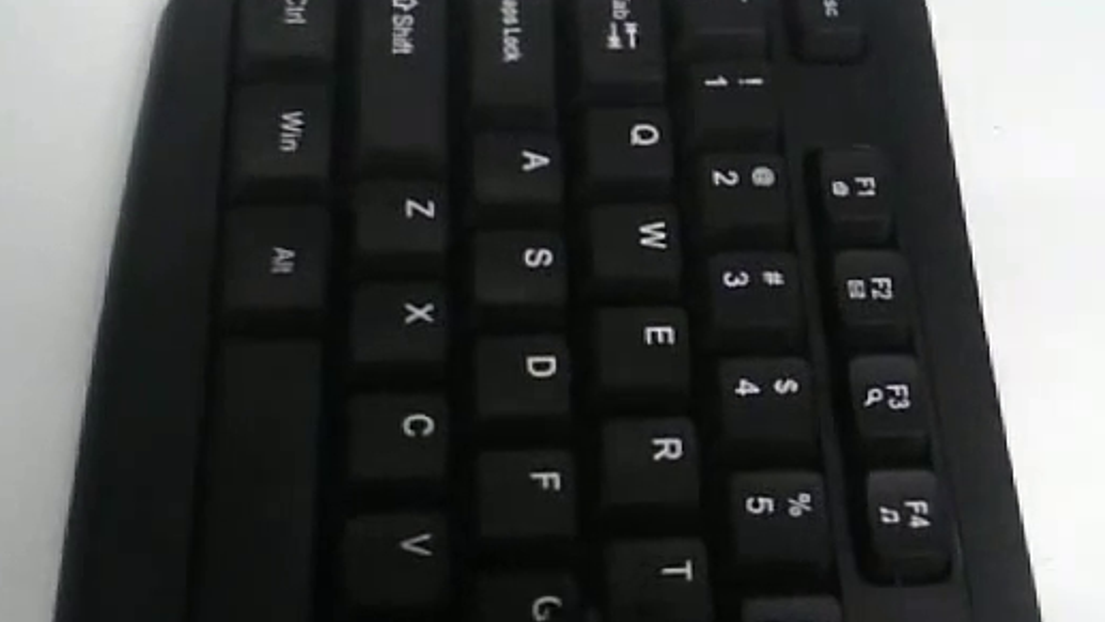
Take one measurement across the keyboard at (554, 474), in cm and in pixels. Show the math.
Actual size: about 14.3 cm
Opposite edges: (75, 487), (1007, 463)
Size in the image = sqrt((1007 - 75)^2 + (487 - 463)^2) = 932 px
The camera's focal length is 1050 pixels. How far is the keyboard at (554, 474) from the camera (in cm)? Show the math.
Distance from the camera = focal length * actual size / size in the image = 1050 * 14.3 / 932 = 16.1 cm
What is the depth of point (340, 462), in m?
0.16
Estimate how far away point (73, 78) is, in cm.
19.5
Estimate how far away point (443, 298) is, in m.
0.17
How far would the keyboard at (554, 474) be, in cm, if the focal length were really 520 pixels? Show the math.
Distance from the camera = focal length * actual size / size in the image = 520 * 14.3 / 932 = 8.0 cm
